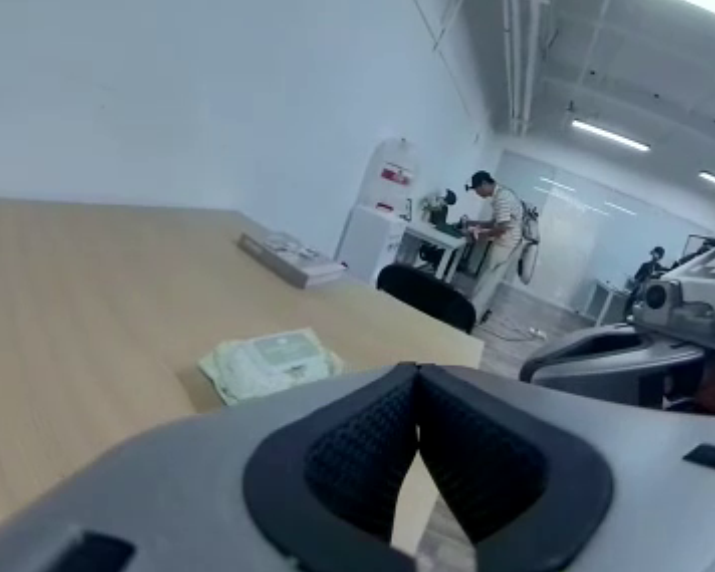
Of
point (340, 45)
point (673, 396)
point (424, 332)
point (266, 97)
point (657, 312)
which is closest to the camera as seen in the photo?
point (673, 396)

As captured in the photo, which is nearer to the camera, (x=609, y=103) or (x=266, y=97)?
(x=266, y=97)

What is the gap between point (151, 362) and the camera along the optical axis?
396mm

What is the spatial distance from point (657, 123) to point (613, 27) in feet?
6.646

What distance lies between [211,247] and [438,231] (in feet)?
7.846

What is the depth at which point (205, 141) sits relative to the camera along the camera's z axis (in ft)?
2.994

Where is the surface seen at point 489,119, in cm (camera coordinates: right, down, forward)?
(192.5, -245.0, 374.9)

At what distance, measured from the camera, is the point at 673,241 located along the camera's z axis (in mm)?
3118

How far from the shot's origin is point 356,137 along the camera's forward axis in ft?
5.160

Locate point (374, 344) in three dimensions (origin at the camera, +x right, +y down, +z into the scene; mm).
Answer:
(34, 122, 647)

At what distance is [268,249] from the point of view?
32.39 inches

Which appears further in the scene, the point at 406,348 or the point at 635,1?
the point at 635,1

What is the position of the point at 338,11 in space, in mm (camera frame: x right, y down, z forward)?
(-133, -1152, 971)

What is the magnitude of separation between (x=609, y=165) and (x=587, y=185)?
1.644 ft

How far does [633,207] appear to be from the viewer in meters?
3.371

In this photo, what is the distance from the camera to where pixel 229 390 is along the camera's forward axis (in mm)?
368

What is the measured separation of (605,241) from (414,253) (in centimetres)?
316.5

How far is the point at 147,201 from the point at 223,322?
60.6cm

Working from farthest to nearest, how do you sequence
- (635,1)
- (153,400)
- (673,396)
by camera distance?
(635,1) > (153,400) > (673,396)

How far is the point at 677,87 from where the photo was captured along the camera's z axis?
2038 millimetres

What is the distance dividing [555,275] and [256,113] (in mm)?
4717

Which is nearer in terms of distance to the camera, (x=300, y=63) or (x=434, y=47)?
(x=300, y=63)

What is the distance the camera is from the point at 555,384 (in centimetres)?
14.1
